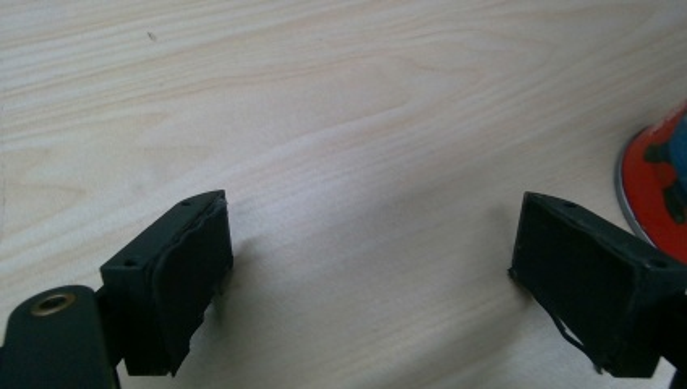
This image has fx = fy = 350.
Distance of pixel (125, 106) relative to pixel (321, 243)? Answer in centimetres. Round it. ~9 cm.
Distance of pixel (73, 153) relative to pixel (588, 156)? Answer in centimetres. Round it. ~18 cm.
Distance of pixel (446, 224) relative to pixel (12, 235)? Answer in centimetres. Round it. ~13 cm.
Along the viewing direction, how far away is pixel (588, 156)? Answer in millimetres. ~120 mm.
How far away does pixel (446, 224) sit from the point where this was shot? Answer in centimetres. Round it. ~11 cm.
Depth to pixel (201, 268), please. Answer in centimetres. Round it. ~8 cm.
